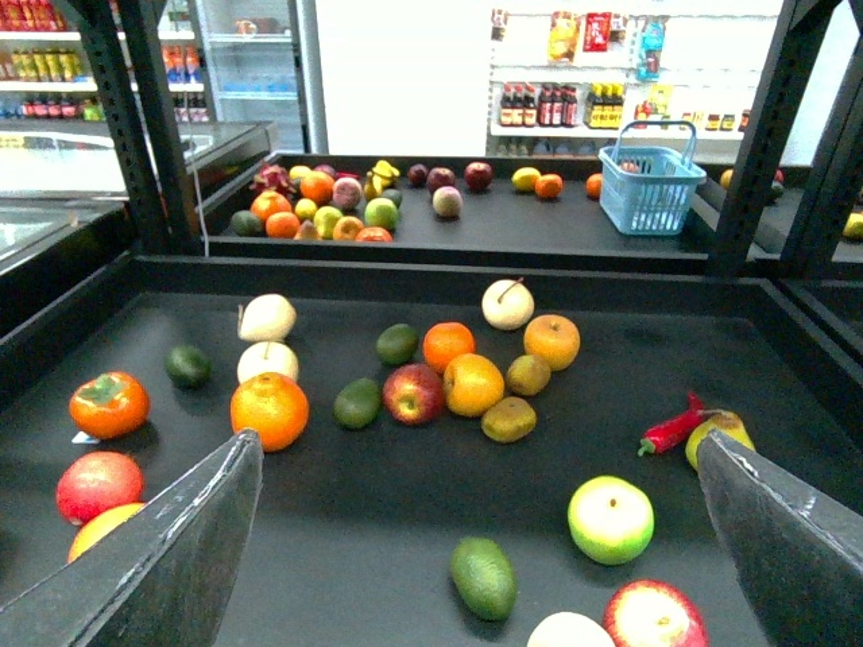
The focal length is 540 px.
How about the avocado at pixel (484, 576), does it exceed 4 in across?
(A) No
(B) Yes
(A) No
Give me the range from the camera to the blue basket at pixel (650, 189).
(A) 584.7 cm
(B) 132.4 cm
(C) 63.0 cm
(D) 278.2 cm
(B) 132.4 cm
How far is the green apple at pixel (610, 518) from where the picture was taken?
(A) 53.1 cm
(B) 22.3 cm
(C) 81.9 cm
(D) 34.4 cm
(A) 53.1 cm
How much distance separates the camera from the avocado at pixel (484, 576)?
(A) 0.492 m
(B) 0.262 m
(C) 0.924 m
(A) 0.492 m
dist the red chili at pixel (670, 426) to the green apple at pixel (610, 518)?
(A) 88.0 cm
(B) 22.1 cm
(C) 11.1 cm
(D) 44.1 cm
(B) 22.1 cm
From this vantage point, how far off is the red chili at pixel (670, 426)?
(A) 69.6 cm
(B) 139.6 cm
(A) 69.6 cm
